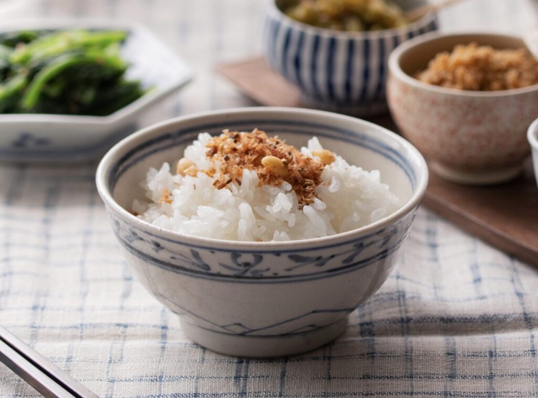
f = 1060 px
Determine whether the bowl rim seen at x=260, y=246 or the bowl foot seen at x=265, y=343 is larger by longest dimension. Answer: bowl rim
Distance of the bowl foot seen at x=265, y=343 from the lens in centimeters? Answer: 38.6
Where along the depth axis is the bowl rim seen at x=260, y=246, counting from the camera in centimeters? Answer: 34.6
